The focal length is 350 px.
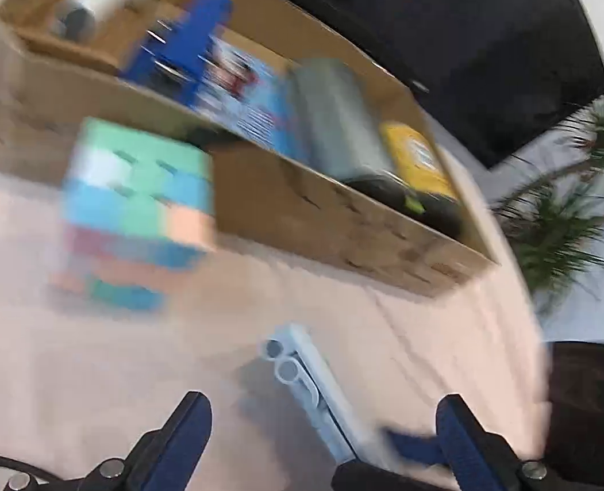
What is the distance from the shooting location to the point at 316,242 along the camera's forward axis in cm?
26.1

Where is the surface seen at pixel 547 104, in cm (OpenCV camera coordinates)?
(87.3, -55.5, 99.1)

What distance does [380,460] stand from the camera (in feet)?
0.45

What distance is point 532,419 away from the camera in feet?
1.48

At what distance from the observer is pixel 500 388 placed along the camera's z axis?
417mm

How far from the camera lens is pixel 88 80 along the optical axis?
119 mm

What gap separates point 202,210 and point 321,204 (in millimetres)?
95

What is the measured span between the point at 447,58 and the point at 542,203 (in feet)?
2.52

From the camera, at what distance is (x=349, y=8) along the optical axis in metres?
0.78

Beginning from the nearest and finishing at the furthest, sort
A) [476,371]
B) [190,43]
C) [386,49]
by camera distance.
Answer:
[190,43] → [476,371] → [386,49]

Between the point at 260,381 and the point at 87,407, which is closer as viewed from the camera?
the point at 87,407

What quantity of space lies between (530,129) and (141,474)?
1.45 metres

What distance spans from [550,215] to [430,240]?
1330 millimetres

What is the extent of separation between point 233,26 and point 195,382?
1.437ft

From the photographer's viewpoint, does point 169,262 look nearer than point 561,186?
Yes

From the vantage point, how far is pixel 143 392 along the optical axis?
153 millimetres

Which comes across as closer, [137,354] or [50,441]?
[50,441]

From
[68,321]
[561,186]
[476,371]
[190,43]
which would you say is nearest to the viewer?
[68,321]

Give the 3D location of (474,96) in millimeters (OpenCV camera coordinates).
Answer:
(556, -513, 1005)

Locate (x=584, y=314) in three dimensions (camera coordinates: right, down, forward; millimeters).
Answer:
(1382, 284, 1308)

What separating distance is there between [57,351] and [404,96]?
57.3 cm

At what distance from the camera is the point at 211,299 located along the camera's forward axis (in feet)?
0.69

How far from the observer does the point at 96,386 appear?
139mm
